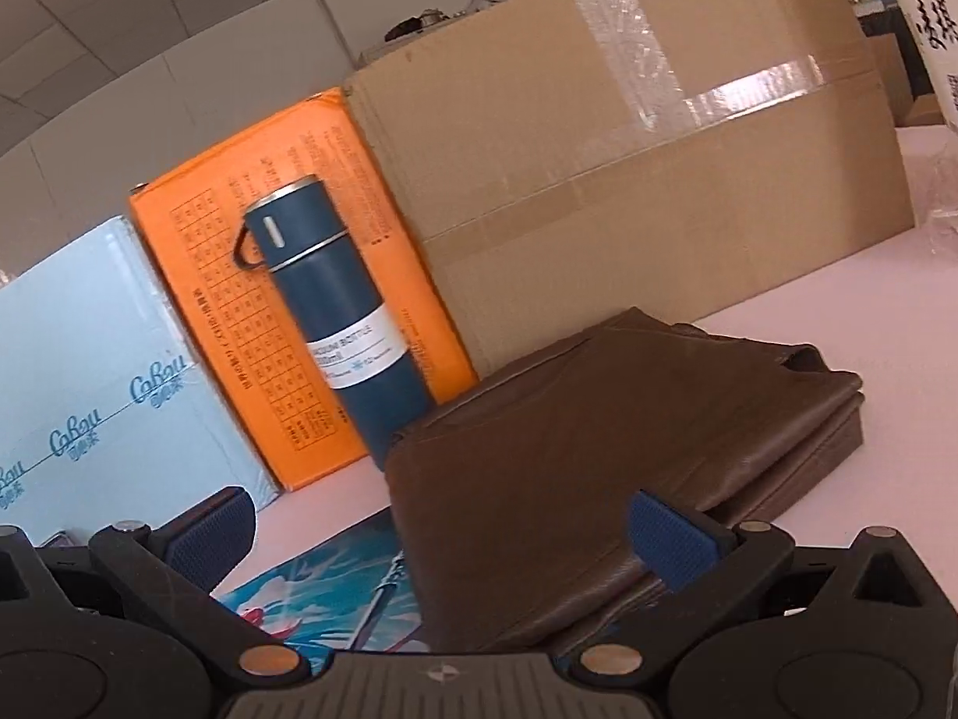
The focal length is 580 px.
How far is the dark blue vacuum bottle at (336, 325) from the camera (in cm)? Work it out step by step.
True size: about 6.2 cm
Endpoints: (307, 344), (382, 297)
Size in the image = sqrt((382 - 307)^2 + (344 - 297)^2) = 89 px
Distance from the camera = focal length * true size / size in the image = 580 * 6.2 / 89 = 40.4 cm
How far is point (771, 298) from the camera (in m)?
0.40
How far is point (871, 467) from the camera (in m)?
0.20
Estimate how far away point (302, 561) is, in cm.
36.8
